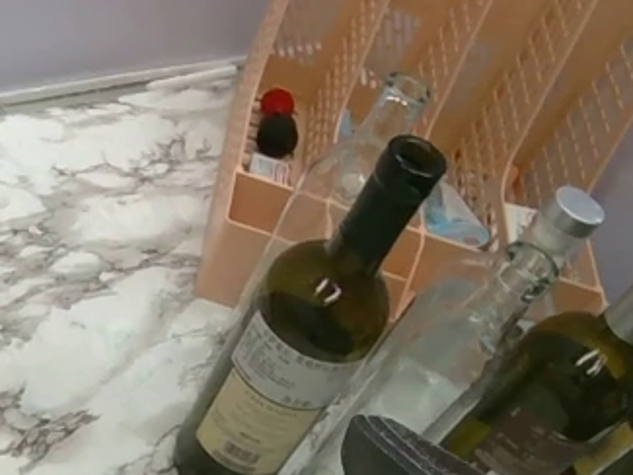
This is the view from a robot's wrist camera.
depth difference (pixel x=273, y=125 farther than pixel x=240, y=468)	12.8 inches
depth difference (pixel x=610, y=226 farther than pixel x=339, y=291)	20.1 inches
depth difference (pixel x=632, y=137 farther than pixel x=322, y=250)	18.5 inches
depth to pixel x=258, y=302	18.4 inches
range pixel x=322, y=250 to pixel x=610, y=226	23.0 inches
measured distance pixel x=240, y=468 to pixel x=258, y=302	5.0 inches
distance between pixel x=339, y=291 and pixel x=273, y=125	17.0 inches
